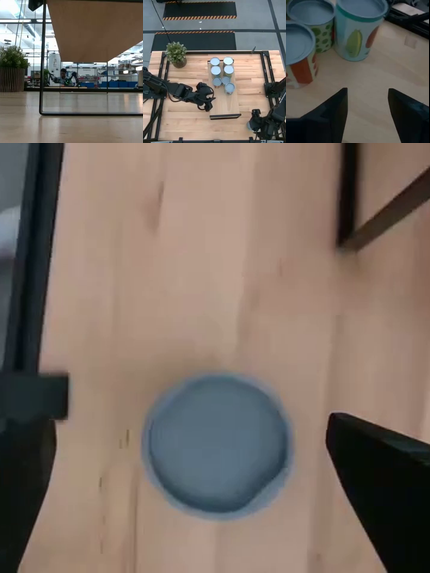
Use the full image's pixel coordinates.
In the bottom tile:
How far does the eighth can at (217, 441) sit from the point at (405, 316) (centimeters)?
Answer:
11.0 centimeters
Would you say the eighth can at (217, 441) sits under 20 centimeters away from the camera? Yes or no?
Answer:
yes
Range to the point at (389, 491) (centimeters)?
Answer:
8.9 centimeters
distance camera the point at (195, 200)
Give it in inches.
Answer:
7.8 inches
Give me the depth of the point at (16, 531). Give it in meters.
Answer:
0.077 meters
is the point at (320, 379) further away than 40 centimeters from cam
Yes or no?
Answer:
no
